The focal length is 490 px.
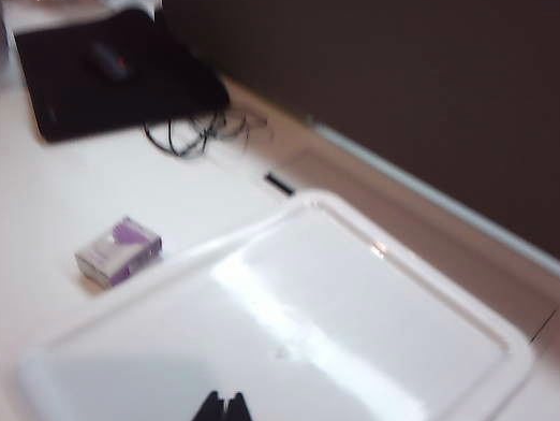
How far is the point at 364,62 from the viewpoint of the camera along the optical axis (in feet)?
1.904

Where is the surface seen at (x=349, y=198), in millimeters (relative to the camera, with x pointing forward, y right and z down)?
(617, 87, -16)

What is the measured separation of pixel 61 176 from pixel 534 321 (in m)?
0.572

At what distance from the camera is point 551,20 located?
410 millimetres

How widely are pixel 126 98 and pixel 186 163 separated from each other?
0.162 meters

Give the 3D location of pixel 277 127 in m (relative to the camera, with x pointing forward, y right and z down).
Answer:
(0.723, -0.004, -0.123)

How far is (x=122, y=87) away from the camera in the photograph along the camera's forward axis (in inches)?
29.27

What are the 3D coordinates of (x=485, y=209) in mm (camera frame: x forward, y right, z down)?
(561, 234, 0)

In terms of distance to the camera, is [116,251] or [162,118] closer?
[116,251]

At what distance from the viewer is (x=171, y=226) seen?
1.864 ft

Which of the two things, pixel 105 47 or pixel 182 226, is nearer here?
pixel 182 226

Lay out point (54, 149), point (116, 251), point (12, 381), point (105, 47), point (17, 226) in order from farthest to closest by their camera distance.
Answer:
point (105, 47)
point (54, 149)
point (17, 226)
point (116, 251)
point (12, 381)

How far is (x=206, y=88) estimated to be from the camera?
2.485 feet

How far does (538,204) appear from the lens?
0.509 meters

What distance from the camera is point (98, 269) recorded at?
1.580 feet

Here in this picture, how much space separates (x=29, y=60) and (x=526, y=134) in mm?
730

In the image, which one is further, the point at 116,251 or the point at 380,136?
the point at 380,136

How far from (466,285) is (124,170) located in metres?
0.438

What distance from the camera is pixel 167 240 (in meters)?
0.552

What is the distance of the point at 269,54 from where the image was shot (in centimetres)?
69.6

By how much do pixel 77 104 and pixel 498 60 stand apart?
0.552 meters

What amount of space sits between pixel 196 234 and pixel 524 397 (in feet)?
1.198

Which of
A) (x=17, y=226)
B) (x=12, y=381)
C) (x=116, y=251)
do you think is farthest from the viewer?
(x=17, y=226)
